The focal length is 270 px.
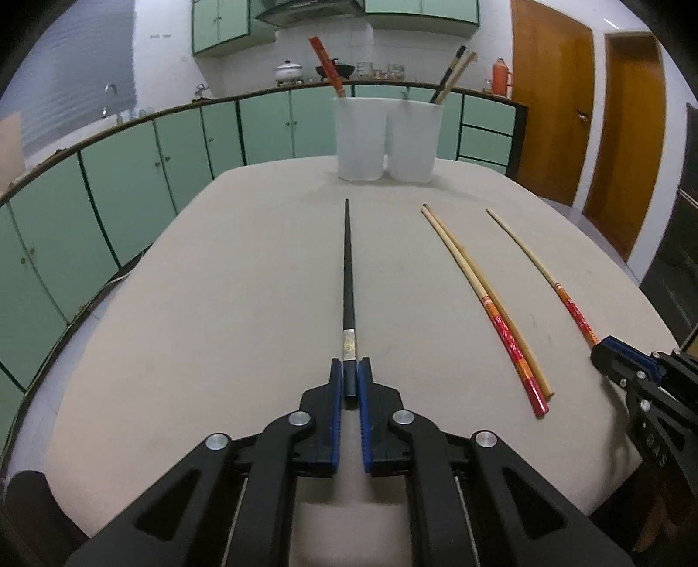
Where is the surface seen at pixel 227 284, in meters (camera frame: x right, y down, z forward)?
(-0.092, -0.009, 0.187)

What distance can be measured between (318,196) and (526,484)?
331 mm

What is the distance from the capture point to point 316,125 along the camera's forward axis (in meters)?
1.666

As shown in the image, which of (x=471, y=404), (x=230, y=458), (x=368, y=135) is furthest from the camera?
(x=368, y=135)

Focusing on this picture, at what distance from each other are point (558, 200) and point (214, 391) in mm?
3009

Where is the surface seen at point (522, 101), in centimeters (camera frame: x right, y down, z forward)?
(149.7, -169.5, 147.2)

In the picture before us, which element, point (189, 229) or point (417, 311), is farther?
point (189, 229)

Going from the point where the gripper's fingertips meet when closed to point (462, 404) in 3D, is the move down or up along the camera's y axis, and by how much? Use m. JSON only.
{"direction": "down", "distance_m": 0.019}

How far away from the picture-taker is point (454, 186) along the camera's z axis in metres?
0.359

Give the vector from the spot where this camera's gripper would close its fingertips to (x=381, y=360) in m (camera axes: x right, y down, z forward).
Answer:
(0.017, -0.001, 0.008)

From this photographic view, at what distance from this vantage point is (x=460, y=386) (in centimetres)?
12.5

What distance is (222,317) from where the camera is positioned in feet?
0.531

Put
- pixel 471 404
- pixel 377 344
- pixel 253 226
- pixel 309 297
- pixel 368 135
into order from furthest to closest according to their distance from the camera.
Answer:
pixel 368 135
pixel 253 226
pixel 309 297
pixel 377 344
pixel 471 404

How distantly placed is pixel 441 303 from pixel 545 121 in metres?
2.666

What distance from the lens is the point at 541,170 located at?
72.00 inches

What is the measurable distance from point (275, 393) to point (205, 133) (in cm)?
201.4

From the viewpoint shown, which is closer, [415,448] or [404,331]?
[415,448]

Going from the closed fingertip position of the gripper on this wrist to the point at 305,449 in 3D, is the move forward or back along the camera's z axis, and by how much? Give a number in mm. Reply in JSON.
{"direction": "back", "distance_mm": 65}

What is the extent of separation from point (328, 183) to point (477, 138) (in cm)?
170.5

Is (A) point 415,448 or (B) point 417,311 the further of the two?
(B) point 417,311

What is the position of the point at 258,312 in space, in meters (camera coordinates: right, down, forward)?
(-0.058, 0.010, 0.165)

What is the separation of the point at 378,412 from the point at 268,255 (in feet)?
0.562

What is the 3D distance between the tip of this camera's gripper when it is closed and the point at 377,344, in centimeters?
2.4

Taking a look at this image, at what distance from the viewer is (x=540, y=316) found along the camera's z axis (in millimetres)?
160

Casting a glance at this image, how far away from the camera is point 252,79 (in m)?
1.858

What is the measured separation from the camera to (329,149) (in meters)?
1.783

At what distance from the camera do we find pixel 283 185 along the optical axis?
35.6cm
